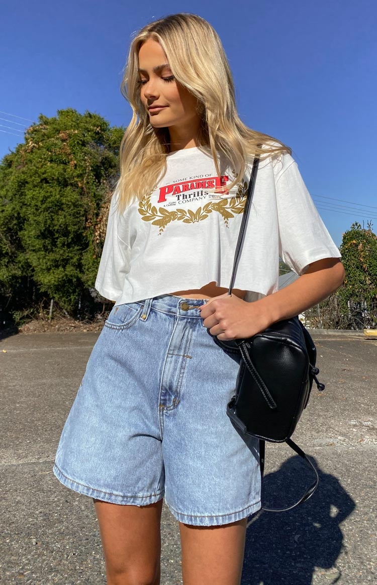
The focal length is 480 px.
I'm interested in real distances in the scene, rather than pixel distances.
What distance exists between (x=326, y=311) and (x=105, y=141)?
5.51m

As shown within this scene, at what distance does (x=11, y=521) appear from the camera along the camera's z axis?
2652 mm

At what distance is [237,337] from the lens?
1.20m

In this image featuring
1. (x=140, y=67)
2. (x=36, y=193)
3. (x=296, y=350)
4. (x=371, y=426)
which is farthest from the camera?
(x=36, y=193)

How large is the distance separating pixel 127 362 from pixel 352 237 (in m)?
9.50

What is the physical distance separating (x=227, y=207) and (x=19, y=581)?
6.38ft

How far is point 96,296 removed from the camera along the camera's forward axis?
861 centimetres

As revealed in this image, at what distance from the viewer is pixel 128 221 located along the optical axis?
1.59 metres

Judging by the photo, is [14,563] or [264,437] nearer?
[264,437]

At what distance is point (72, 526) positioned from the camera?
2617 millimetres

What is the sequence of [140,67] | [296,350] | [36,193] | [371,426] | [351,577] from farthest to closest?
1. [36,193]
2. [371,426]
3. [351,577]
4. [140,67]
5. [296,350]

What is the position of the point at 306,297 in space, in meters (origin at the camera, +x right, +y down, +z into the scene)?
(0.31, 0.01, 1.27)

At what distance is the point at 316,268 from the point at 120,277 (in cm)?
67

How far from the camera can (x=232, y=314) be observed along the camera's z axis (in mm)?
1201

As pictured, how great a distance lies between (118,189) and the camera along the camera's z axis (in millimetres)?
1664

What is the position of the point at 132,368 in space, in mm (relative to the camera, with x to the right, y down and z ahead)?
(-154, 210, 1342)

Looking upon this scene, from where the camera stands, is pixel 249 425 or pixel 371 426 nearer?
pixel 249 425

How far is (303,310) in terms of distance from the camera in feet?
4.14

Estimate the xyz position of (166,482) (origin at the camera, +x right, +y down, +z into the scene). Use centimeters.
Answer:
(-6, 53, 134)

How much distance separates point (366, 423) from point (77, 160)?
20.3ft

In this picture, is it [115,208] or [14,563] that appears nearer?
[115,208]

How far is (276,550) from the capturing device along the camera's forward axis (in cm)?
247

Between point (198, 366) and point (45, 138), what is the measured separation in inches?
322
